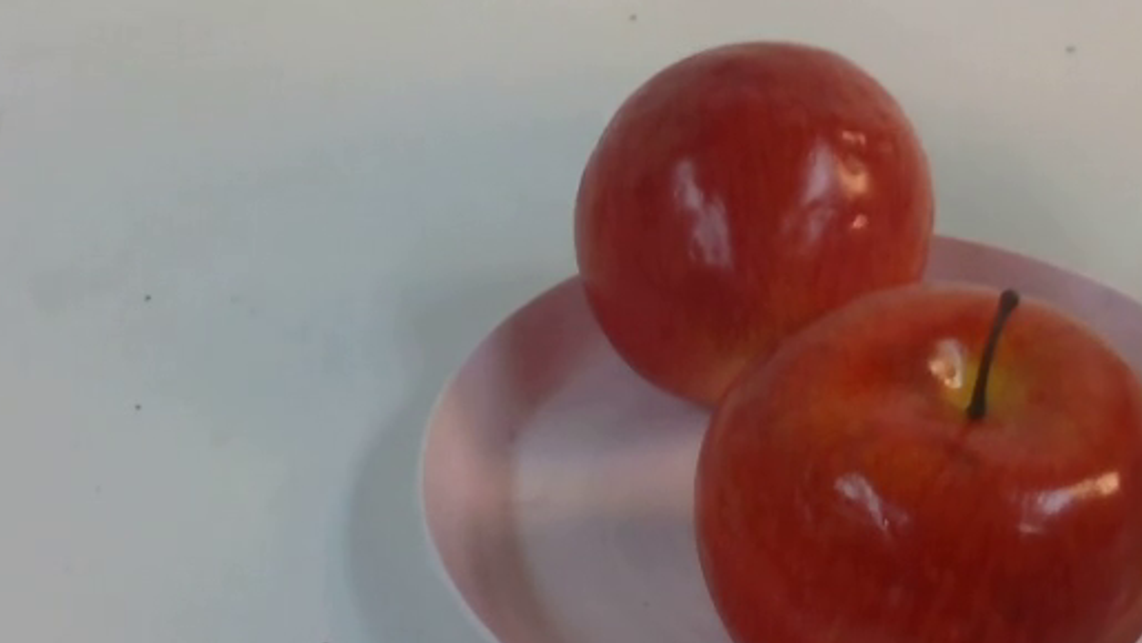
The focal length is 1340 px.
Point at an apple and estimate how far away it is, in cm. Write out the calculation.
Pixel: (755, 191)
Endpoints: (589, 297), (899, 107)
Size in pixels = √((899 - 589)² + (297 - 107)²) = 364 px
True size ≈ 7.5 cm
Depth = focal length · true size / size in pixels = 1340 · 7.5 / 364 = 27.6 cm
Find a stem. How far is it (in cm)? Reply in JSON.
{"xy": [976, 413], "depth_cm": 21.7}
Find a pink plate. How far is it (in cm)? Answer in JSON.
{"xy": [557, 457], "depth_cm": 32.7}
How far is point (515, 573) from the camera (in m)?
0.300
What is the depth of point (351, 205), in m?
0.428
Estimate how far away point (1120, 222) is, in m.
0.388
